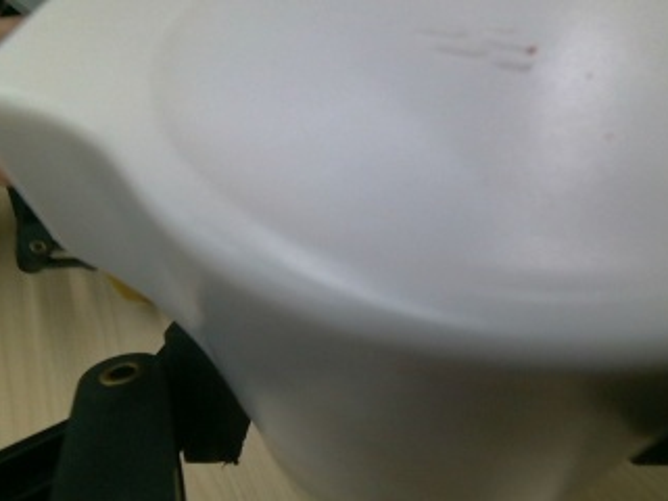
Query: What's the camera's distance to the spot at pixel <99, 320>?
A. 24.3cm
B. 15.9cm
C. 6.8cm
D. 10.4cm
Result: A
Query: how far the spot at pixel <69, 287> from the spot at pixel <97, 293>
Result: 1.8cm
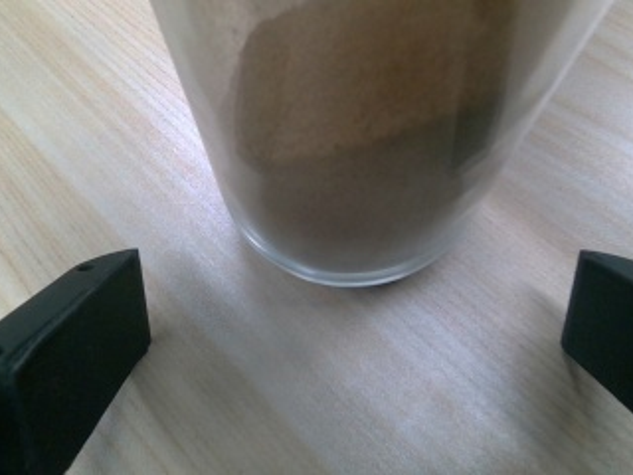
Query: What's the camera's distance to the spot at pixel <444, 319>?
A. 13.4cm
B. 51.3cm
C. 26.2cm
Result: A
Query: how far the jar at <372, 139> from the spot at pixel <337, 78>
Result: 1.5cm
